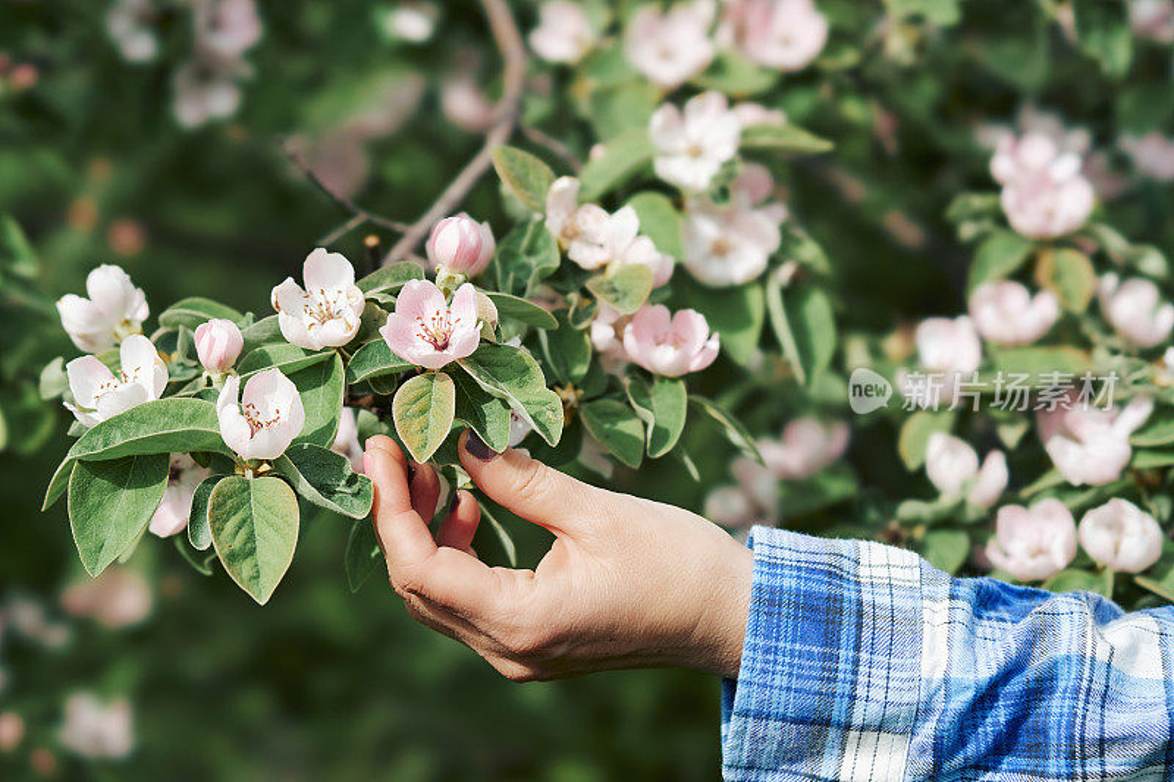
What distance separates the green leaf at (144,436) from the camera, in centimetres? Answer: That's 59.7 centimetres.
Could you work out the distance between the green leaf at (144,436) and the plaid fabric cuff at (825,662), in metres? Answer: That's roughly 0.274 metres.
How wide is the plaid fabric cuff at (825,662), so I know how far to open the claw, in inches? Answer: The plaid fabric cuff at (825,662): about 3.7 inches.
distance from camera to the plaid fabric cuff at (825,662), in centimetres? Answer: The plaid fabric cuff at (825,662) sits about 67.5 centimetres away.
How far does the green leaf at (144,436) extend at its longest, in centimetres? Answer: I'd say 6.1 centimetres.
